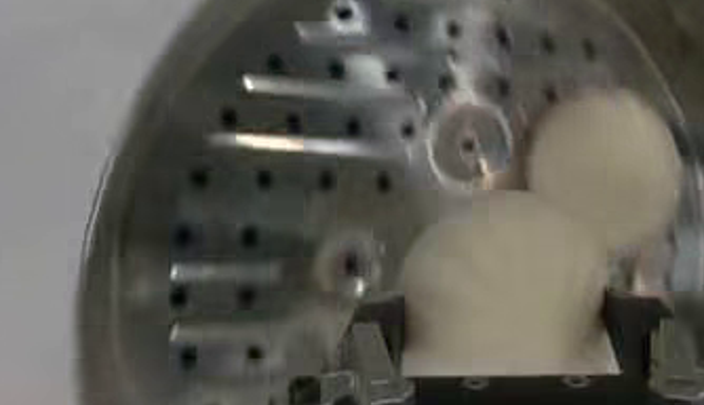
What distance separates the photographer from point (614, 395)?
153 mm

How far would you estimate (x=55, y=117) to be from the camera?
1.344ft

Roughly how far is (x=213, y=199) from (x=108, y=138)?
163 millimetres

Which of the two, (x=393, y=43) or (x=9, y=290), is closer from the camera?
(x=393, y=43)

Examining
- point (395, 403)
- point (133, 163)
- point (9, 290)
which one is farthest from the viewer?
point (9, 290)

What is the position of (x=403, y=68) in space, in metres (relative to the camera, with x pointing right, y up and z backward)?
(0.022, 0.057, -0.296)

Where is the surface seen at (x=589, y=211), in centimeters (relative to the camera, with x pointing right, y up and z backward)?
(10.4, -0.5, -29.5)

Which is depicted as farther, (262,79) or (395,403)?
(262,79)

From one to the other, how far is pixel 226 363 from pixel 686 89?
0.794ft

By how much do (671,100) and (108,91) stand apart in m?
0.306

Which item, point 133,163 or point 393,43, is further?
point 393,43

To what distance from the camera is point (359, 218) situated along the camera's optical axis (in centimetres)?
29.6

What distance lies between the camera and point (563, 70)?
1.039 feet

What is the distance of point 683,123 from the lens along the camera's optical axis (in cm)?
32.9

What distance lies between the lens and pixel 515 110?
311mm

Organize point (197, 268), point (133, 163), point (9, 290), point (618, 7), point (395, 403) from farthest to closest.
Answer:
point (9, 290), point (618, 7), point (197, 268), point (133, 163), point (395, 403)

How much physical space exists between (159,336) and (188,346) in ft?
0.039

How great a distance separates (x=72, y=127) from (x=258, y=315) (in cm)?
18.9

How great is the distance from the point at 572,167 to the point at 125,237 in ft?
0.588

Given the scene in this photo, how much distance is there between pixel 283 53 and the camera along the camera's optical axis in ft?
0.926

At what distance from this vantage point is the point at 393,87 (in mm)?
296

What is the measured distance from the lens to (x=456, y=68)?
0.993ft

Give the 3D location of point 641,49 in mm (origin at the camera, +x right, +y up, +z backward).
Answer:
(144, 76, -326)
